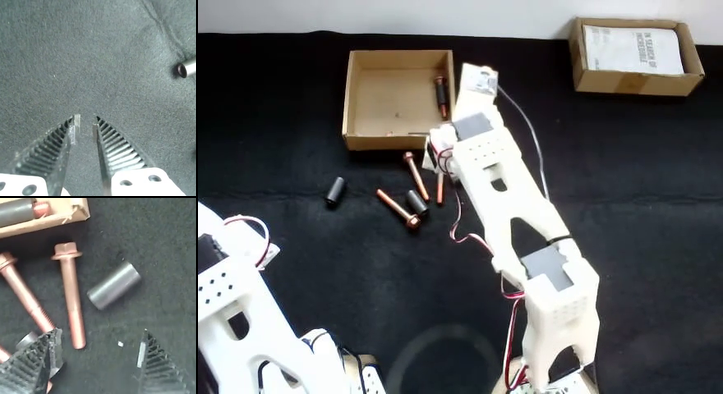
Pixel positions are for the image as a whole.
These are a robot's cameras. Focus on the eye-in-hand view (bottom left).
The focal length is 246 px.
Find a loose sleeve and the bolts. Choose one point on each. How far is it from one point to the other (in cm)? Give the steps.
Loose sleeve: at (113, 286), depth ≈ 16.3 cm
Bolts: at (21, 289), depth ≈ 17.4 cm
Difference in the image plane ≈ 6.3 cm
Depth difference = 17.4 - 16.3 = 1.1 cm
Distance = √(difference in the image plane² + depth difference²) = √(6.3² + 1.1²) = 6.4 cm
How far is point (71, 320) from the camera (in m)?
0.177
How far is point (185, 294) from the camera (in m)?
0.166
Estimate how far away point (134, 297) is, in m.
0.174
